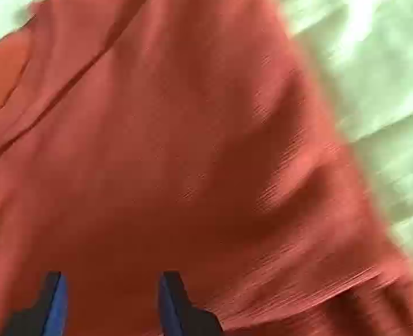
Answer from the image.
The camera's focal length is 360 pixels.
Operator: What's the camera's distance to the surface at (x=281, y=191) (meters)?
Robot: 0.139
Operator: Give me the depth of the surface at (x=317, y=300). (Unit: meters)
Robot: 0.113
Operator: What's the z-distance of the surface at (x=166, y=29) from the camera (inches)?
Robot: 7.4
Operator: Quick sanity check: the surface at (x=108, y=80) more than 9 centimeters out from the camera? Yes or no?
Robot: yes
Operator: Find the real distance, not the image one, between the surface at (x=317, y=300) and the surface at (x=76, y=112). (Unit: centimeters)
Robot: 17.7
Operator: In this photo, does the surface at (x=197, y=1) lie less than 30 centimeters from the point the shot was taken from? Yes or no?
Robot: yes
